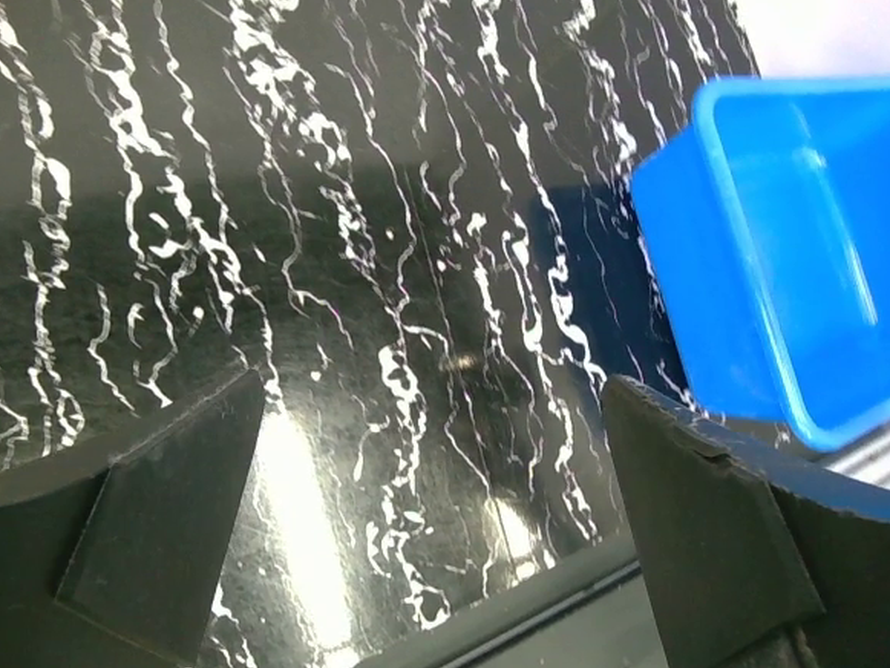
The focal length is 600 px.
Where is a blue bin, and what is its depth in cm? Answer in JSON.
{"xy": [782, 209], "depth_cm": 69.4}
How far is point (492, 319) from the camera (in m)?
0.498
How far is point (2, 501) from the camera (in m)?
0.067
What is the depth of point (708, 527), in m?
0.094
